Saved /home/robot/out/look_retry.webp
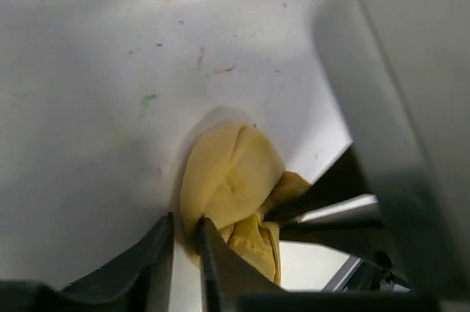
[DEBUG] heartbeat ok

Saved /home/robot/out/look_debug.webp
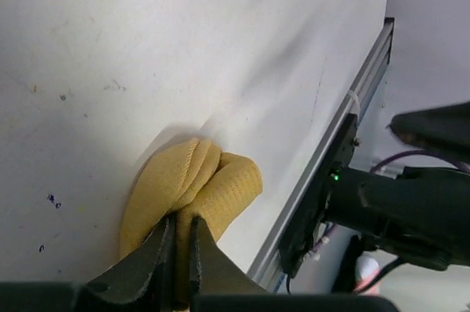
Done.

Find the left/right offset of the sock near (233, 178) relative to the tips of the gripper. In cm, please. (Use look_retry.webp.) Right: 2.2 cm
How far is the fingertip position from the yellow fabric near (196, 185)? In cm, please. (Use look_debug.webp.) 1.8 cm
